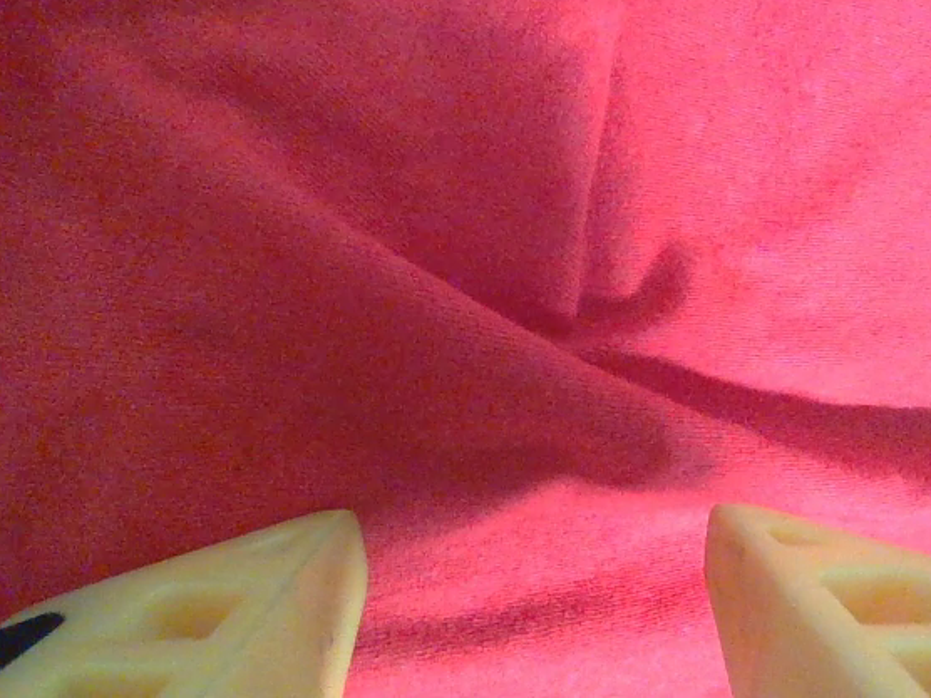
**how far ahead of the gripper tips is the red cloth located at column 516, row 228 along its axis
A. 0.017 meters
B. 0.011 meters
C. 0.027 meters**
C.

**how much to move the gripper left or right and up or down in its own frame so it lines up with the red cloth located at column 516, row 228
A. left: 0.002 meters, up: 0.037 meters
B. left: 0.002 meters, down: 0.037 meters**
A.

